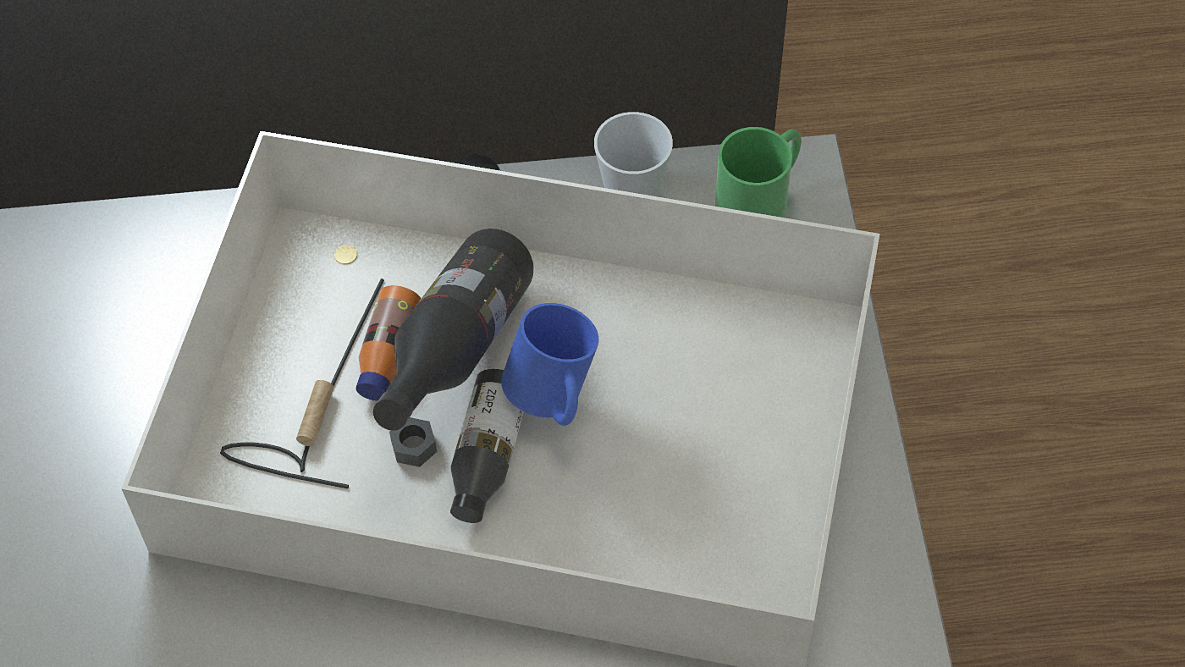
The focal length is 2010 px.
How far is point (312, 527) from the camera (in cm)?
171.0
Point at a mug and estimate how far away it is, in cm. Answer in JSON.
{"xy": [545, 374], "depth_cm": 179.8}
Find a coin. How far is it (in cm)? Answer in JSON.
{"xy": [345, 254], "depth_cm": 199.9}
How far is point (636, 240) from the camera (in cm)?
195.0
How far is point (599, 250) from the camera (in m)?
1.977
